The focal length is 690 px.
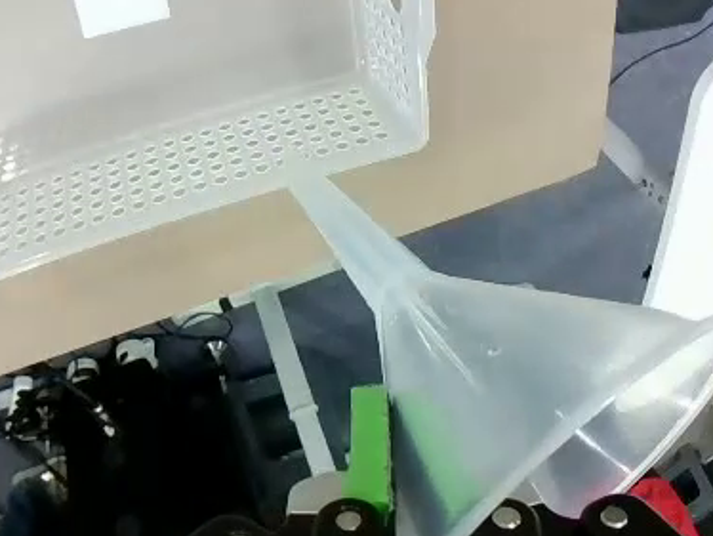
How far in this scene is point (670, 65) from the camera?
5.694 ft

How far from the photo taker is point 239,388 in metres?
1.872

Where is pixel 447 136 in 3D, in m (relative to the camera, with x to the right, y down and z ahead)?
(0.066, -0.096, 0.498)

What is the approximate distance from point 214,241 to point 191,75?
0.435ft

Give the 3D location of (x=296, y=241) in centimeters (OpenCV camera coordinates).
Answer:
(-4.5, -2.0, 51.7)

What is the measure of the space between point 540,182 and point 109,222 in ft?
1.163

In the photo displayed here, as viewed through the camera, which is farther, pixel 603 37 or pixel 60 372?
pixel 60 372

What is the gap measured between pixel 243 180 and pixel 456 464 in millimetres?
294

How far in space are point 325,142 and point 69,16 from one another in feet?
0.546

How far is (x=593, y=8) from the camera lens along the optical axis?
1.520ft

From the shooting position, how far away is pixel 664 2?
1.142 m

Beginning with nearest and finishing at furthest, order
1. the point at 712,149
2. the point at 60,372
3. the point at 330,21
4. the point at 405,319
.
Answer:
the point at 405,319 < the point at 330,21 < the point at 712,149 < the point at 60,372

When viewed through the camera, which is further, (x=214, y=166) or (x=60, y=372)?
(x=60, y=372)

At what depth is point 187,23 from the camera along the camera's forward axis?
0.376m

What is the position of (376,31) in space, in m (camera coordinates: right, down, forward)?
(0.012, -0.144, 0.406)

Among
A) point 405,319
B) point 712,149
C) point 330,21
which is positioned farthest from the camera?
point 712,149

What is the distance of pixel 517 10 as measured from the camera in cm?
44.4

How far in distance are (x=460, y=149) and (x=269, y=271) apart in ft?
0.564

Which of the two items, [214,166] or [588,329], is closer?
[588,329]

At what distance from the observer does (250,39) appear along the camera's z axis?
0.398m

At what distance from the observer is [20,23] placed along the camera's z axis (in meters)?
0.339

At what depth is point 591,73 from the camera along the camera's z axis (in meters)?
0.506

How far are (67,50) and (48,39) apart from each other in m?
0.013
